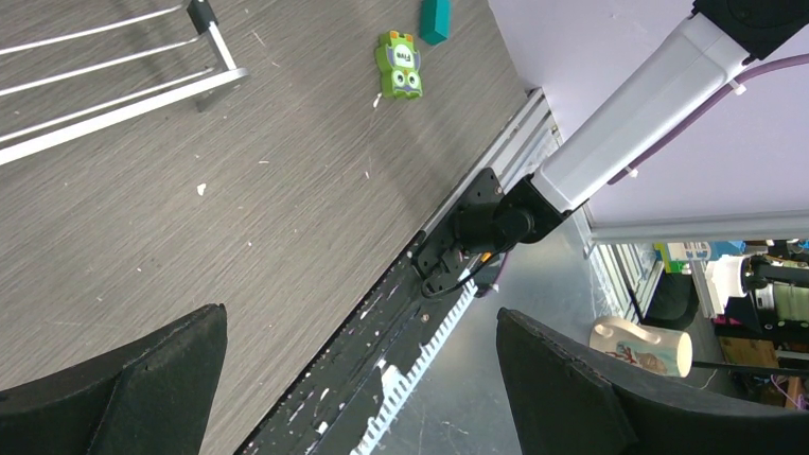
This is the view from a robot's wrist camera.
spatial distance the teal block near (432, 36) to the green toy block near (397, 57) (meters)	0.082
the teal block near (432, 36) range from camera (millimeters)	559
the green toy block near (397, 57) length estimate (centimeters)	7.2
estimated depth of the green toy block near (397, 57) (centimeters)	51.0
